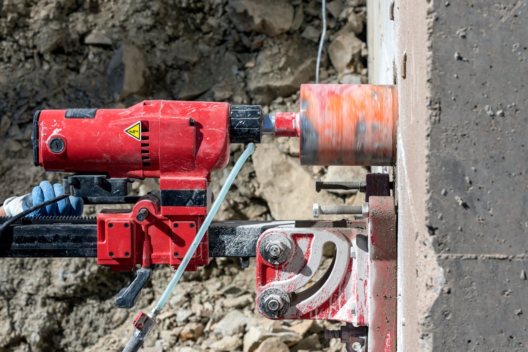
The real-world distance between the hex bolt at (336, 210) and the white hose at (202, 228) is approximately 26 centimeters.
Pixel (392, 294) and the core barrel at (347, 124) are 30 centimeters apart.
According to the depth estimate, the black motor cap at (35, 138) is 152 centimeters from the camera.
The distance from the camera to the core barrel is 147 centimeters.
